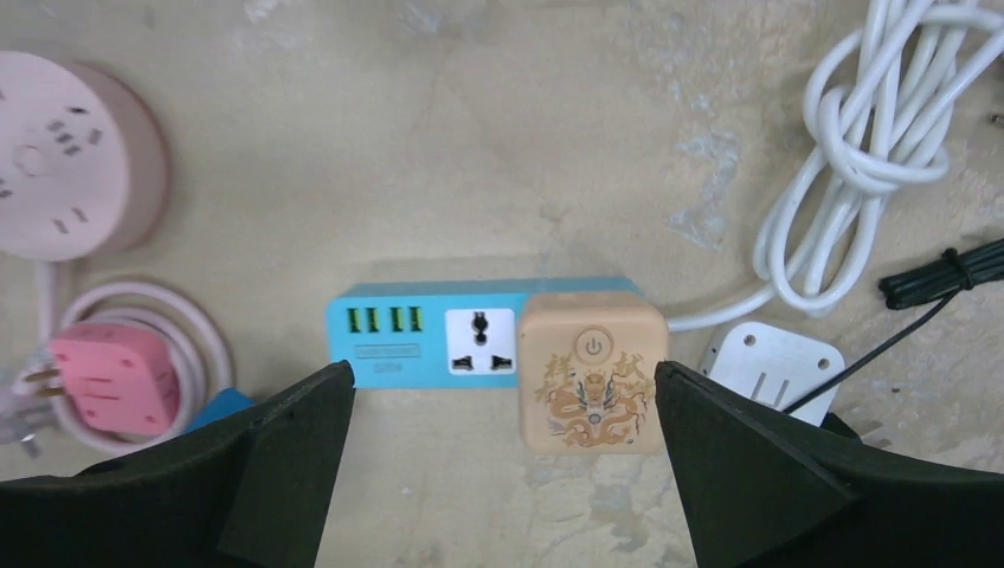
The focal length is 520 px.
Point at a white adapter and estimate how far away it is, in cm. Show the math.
Location: (82, 147)
Edges: (84, 65), (84, 256)
Span in pixels = 256 - 65 = 191 px
True span ≈ 9.3 cm
Depth = focal length · true span / span in pixels = 520 · 9.3 / 191 = 25.3 cm
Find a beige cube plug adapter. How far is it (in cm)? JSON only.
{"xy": [594, 334], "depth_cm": 18.7}
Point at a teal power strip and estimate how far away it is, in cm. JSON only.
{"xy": [423, 334], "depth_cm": 25.4}
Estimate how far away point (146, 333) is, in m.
0.276
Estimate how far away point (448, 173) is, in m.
0.267
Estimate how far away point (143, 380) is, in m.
0.272
